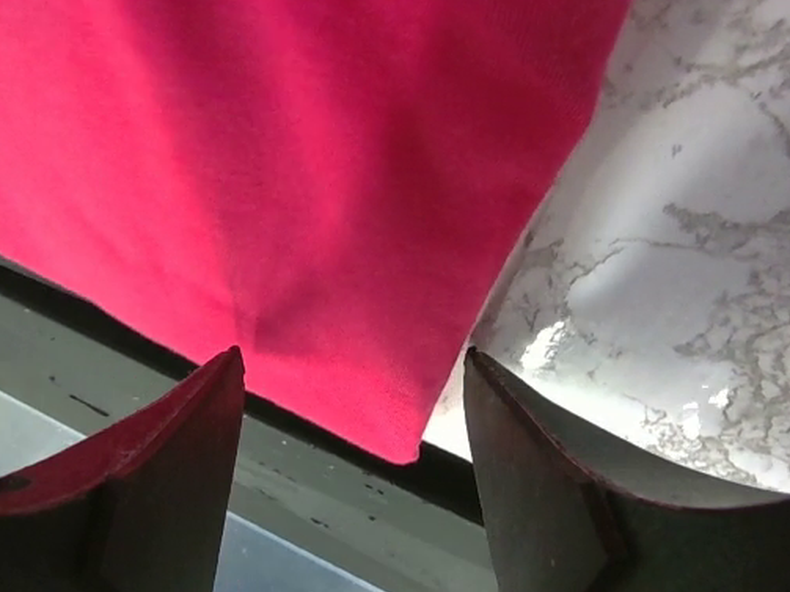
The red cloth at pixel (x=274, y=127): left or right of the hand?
Left.
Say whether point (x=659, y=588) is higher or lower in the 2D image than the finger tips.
Lower.
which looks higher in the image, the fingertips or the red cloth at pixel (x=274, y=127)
The red cloth at pixel (x=274, y=127).
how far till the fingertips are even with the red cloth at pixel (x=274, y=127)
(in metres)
0.015 metres.
